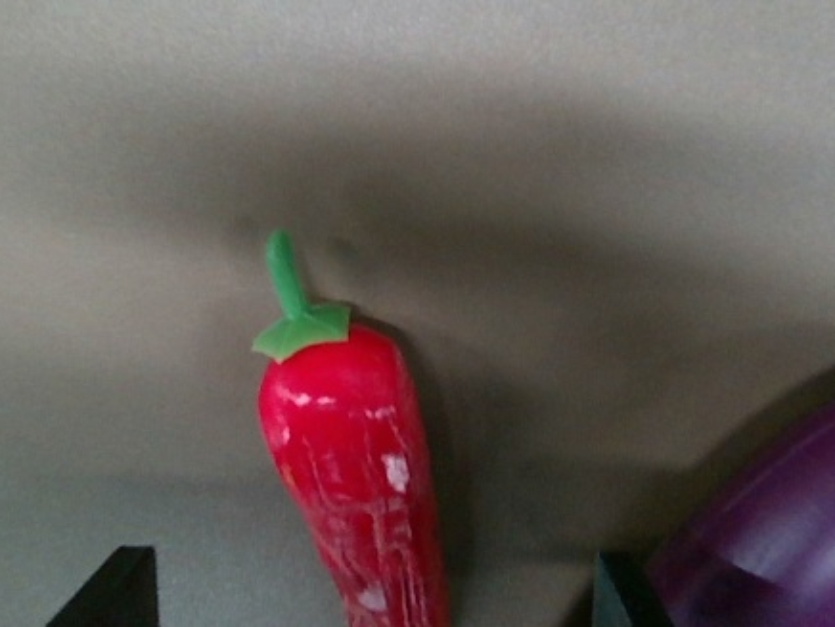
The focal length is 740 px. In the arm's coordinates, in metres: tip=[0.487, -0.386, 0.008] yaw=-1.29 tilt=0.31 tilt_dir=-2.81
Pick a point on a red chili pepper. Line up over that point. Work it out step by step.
Red chili pepper: at (361, 526)
Spot straight below the gripper: (378, 565)
Offset right in the picture ≈ -0.003 m
Offset up in the picture ≈ 0.020 m
Picture right, in the arm's axes = (cos(yaw), sin(yaw)) = (cos(-1.29), sin(-1.29)) = (0.277, -0.961)
Picture up, in the arm's axes = (-sin(yaw), cos(yaw)) = (0.961, 0.277)
Move = offset right · picture right + offset up · picture up = -0.003 · (0.277, -0.961) + 0.020 · (0.961, 0.277) = (0.018, 0.008) m
New position = tip + move = (0.487, -0.386) + (0.018, 0.008) = (0.505, -0.378) m
Distance to move = √(0.018² + 0.008²) = 0.01970 m
Lined up before the move (within 0.02 m)? 0.01970 < 0.02, so yes
